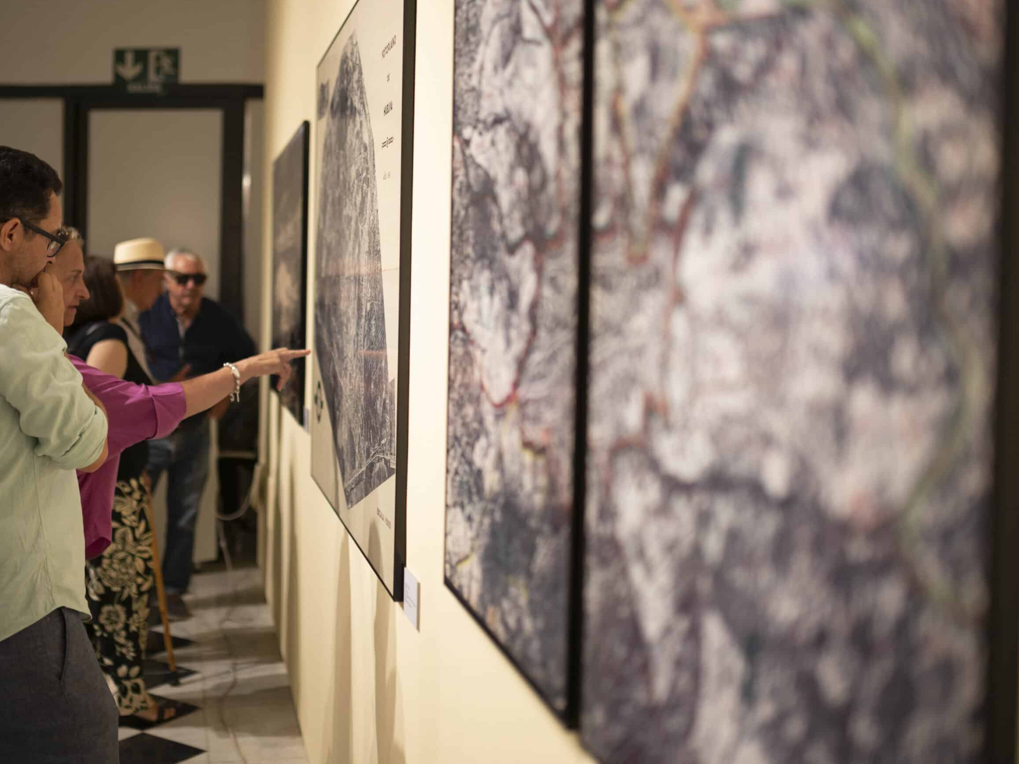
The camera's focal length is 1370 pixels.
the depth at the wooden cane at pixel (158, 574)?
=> 479.5 centimetres
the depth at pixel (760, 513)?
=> 169.0 centimetres
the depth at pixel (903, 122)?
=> 160.7 centimetres
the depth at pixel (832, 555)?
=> 164.2 centimetres
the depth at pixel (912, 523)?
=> 160.6 centimetres
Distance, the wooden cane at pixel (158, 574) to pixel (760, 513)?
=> 342.3 centimetres
